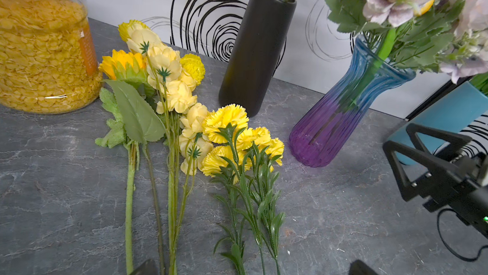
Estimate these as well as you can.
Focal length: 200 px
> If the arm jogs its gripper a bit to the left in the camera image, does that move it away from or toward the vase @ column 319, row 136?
away from
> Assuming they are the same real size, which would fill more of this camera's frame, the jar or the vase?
the jar
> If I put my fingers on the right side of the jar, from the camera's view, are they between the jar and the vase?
yes
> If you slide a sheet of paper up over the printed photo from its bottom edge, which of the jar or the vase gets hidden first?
the vase
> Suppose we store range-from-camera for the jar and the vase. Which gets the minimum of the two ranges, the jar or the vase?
the jar
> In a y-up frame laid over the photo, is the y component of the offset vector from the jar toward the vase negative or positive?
negative
